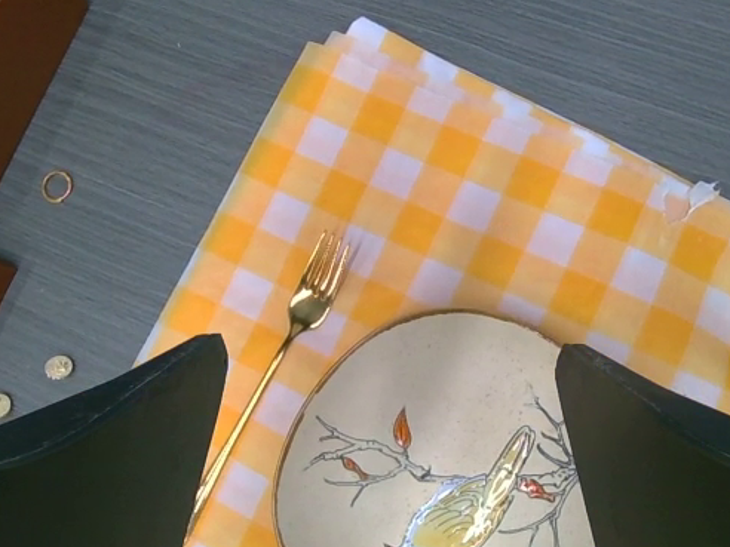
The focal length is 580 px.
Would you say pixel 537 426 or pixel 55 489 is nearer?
pixel 55 489

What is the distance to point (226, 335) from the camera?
354 mm

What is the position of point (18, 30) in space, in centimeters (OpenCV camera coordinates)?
(-21.7, -15.2, 37.7)

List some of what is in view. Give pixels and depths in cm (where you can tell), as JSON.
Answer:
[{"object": "small gold ring", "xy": [57, 186]}, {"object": "bird plate", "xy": [441, 418], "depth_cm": 31.8}]

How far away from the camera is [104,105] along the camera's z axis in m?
0.400

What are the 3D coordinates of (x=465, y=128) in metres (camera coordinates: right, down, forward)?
(0.060, -0.087, 0.347)

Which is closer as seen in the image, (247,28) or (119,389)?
(119,389)

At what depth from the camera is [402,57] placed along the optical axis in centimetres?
35.9

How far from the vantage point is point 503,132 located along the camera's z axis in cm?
34.3

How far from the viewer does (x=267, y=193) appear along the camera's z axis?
1.188ft

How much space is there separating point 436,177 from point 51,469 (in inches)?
11.52

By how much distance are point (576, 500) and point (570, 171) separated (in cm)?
18.3

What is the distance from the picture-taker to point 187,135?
385mm

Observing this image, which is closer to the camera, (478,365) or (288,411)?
(478,365)

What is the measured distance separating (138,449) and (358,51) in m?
0.310

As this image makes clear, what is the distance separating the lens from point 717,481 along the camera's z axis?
7.2 cm

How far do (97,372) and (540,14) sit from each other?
35.5cm

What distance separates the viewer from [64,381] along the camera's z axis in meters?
0.374
